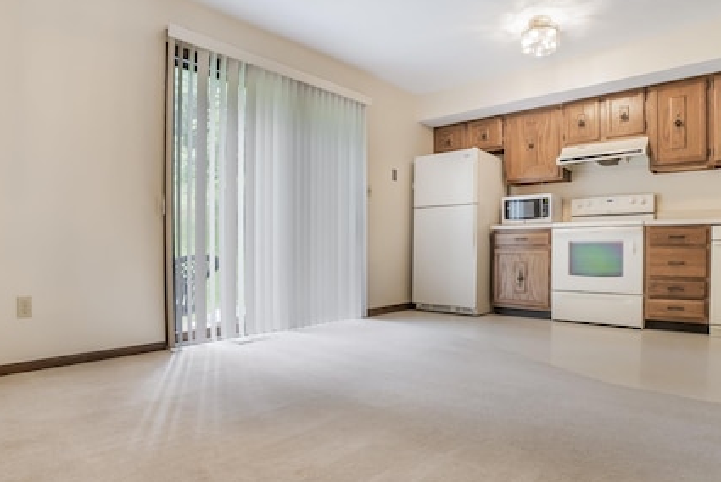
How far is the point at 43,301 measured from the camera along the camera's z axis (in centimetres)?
256

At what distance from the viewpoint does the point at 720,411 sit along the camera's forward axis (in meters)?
1.92

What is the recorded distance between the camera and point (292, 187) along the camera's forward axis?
12.5ft

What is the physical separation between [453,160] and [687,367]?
2.89 m

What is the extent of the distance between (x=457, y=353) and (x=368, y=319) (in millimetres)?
1524

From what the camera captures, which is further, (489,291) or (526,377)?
(489,291)

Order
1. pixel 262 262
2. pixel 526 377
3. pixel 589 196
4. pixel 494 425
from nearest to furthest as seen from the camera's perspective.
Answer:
pixel 494 425, pixel 526 377, pixel 262 262, pixel 589 196

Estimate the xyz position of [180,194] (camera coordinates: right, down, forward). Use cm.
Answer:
(-126, -33, 308)

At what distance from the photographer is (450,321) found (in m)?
4.31

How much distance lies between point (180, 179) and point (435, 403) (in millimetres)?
2254

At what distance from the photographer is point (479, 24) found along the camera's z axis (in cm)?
358

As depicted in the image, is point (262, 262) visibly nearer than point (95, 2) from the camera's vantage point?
No

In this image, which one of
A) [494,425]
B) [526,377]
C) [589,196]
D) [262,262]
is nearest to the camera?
[494,425]

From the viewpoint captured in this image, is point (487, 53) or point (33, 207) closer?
point (33, 207)

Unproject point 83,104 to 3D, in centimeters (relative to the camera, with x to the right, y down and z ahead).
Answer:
(-171, -85, 272)

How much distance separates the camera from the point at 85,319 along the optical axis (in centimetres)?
272

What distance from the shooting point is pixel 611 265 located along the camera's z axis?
405 cm

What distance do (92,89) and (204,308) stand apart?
1.60 metres

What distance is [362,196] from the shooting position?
14.8ft

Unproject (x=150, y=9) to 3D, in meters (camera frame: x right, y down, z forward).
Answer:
(-1.44, -1.58, 3.01)

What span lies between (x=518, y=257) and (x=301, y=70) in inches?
113

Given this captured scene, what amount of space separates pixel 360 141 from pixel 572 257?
2.37 metres

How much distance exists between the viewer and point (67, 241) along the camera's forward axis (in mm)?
2649
